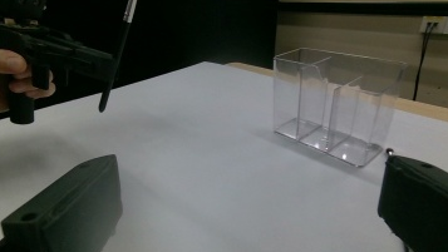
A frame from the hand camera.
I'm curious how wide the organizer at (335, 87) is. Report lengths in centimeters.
13.0
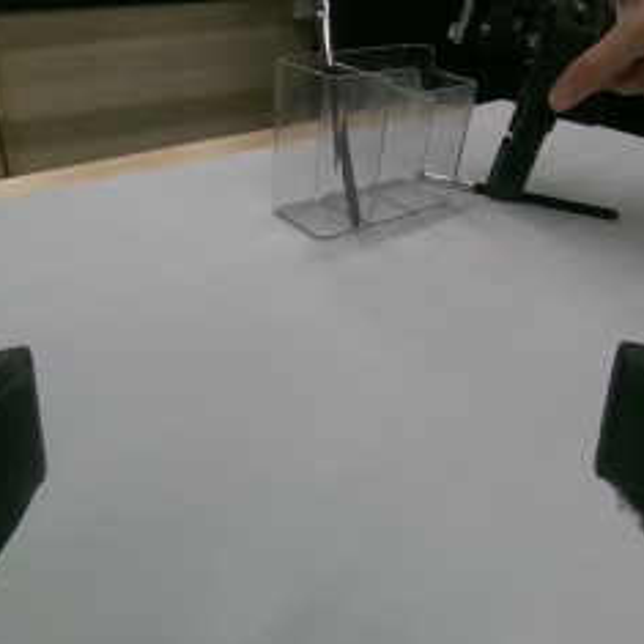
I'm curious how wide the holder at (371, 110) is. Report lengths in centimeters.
12.8
